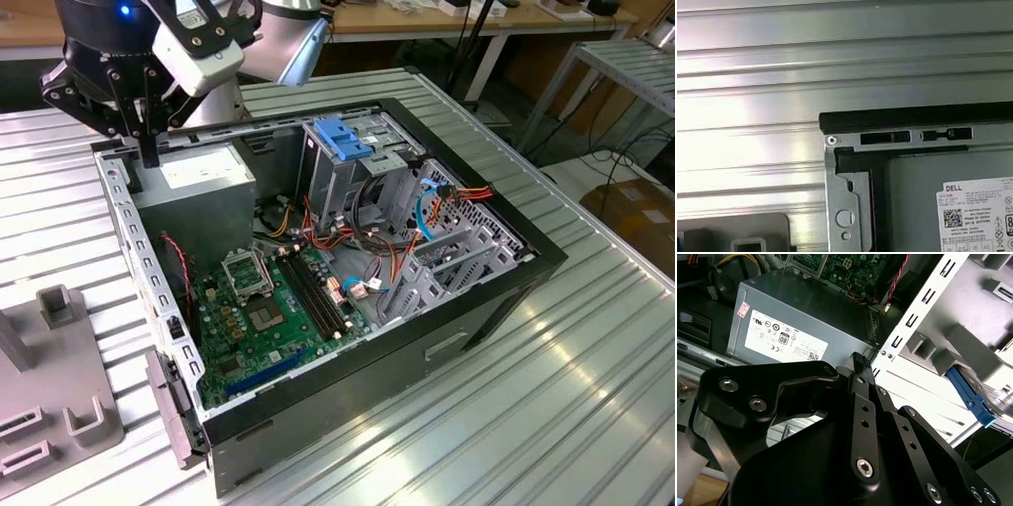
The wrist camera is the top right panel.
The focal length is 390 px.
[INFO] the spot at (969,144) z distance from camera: 205mm
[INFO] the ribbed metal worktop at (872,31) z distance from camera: 399mm
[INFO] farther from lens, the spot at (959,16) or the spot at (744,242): The spot at (959,16)
